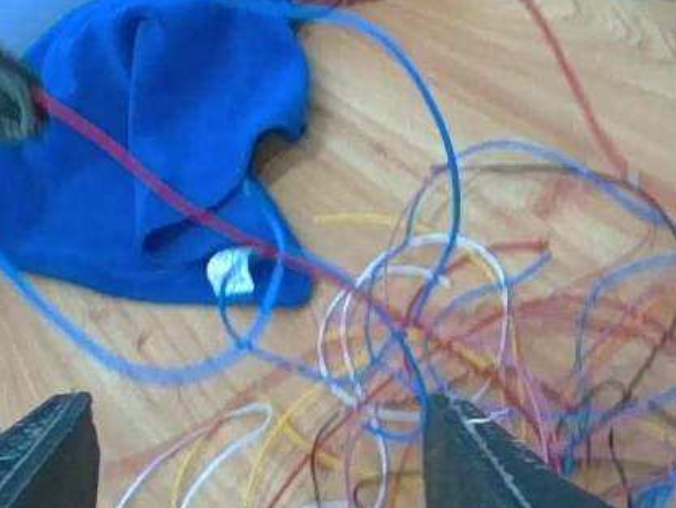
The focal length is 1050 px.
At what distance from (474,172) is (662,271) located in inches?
4.40

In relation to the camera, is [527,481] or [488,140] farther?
[488,140]

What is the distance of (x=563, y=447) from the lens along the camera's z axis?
0.431 meters

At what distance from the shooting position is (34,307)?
0.587 meters

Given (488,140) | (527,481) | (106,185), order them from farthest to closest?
(106,185)
(488,140)
(527,481)

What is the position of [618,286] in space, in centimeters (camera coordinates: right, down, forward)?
(12.2, 1.5, 46.9)

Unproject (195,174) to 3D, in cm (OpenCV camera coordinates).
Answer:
(-8.0, -4.3, 57.7)

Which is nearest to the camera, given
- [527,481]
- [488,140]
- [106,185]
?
[527,481]

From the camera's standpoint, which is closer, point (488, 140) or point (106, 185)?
point (488, 140)

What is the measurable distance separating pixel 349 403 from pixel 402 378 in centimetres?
2.7

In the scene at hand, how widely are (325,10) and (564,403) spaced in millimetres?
308

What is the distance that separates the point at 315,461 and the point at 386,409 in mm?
40

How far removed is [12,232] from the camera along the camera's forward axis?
609mm

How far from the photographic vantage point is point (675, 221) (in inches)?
18.86

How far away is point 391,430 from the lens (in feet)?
1.518

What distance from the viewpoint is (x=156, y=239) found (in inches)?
22.35

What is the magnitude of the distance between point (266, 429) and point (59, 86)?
0.907 ft

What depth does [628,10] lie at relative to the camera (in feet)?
1.864

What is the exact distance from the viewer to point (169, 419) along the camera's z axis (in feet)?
1.662

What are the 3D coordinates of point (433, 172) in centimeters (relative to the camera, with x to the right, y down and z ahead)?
(4.8, -4.1, 54.4)

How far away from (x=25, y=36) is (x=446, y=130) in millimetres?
327

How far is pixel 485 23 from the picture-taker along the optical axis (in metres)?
0.600
